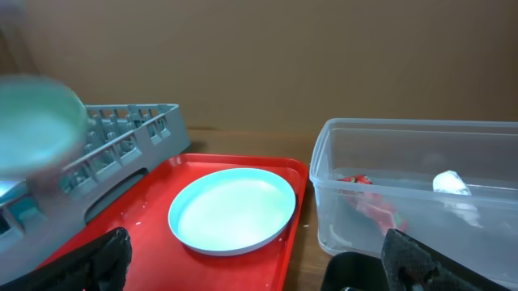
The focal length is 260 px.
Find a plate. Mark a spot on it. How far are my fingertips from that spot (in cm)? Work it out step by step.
Where the fingertips would meet: at (255, 241), depth ≈ 9.5 cm
Plate: at (231, 210), depth ≈ 39.5 cm
Ahead = object depth - fingertip depth = 39.5 - 9.5 = 30.0 cm
Right of the fingertips ≈ -3.8 cm
Down from the fingertips ≈ 6.4 cm
Distance = √(ahead² + right² + down²) = √(30.0² + (-3.8)² + 6.4²) = 30.9 cm
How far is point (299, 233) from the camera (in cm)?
34.5
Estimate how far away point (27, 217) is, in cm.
33.0
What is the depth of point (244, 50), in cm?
59.2
